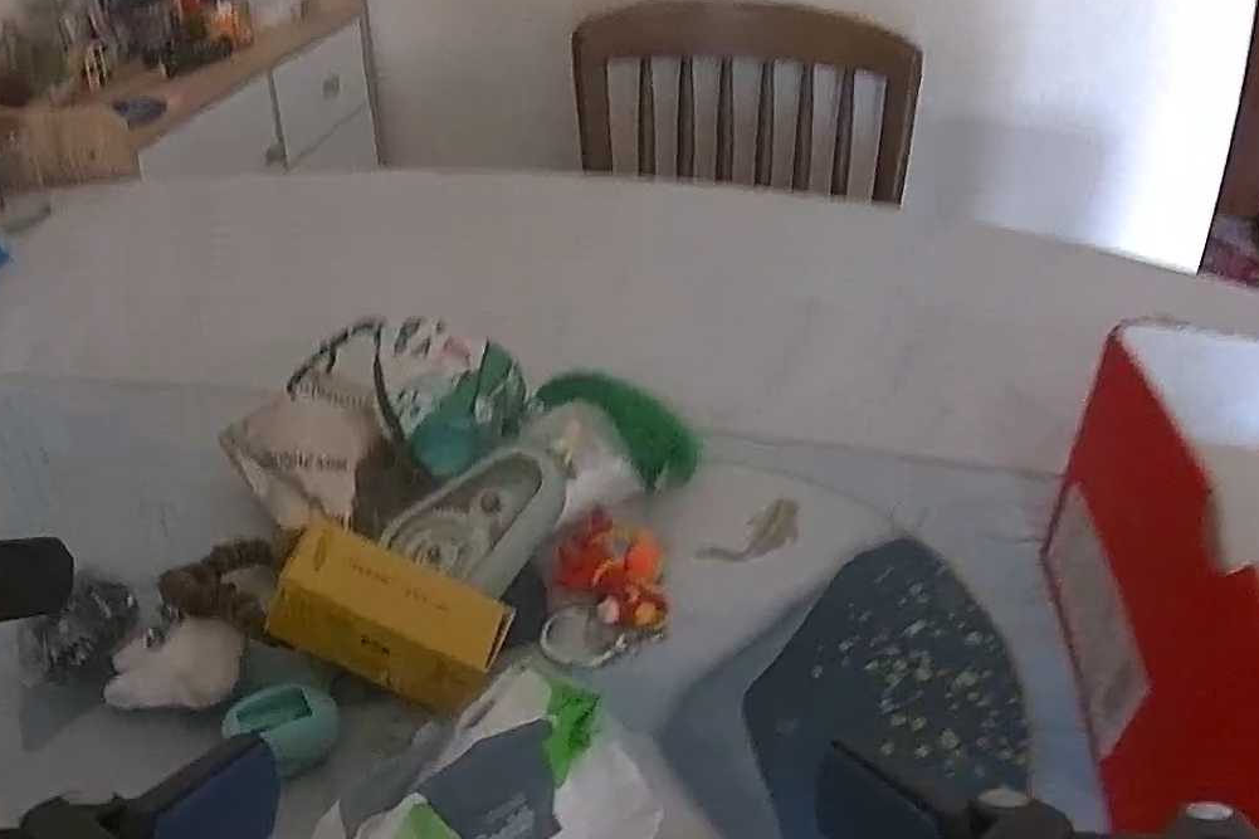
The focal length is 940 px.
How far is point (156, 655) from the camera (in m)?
0.301
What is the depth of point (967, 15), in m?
1.027
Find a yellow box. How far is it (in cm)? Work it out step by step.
Location: (359, 605)
Opposite edges: (283, 572), (490, 665)
Span in the image = sqrt((490 - 283)**2 + (665 - 572)**2) = 227 px
True span ~ 7.0 cm
Distance = focal length * true span / span in the image = 940 * 7.0 / 227 = 29.0 cm
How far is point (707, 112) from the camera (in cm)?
115.7
